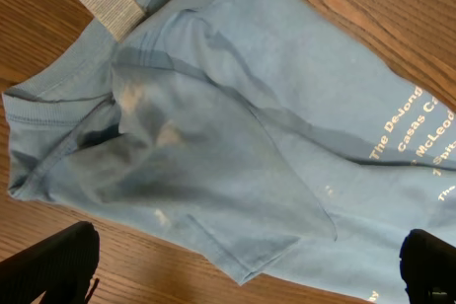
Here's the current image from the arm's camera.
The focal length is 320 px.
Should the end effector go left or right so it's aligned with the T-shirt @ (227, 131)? left
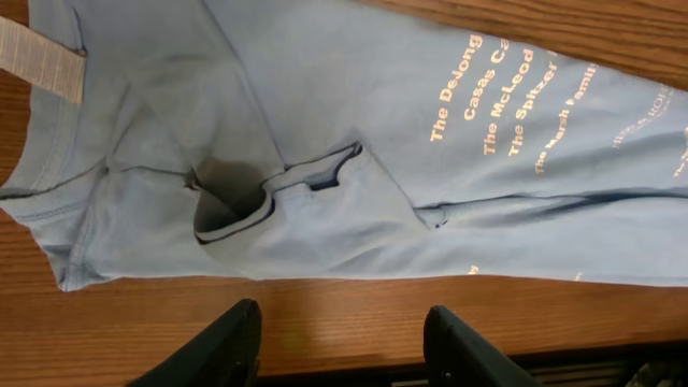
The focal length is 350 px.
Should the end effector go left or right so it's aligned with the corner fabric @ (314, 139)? left
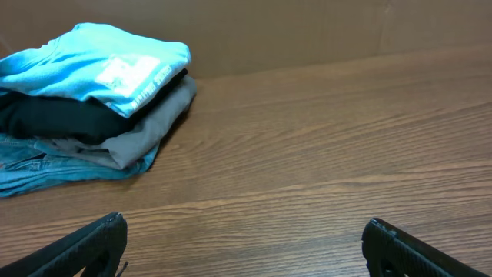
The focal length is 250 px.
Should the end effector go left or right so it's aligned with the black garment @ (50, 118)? left
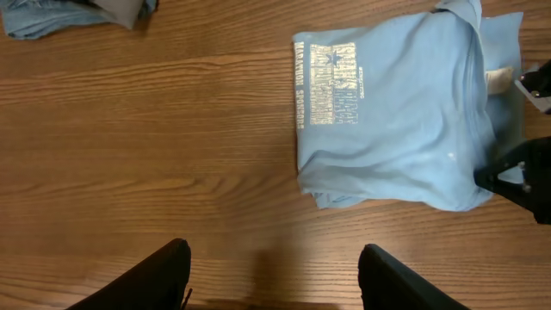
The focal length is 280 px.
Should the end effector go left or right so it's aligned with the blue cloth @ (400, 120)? right
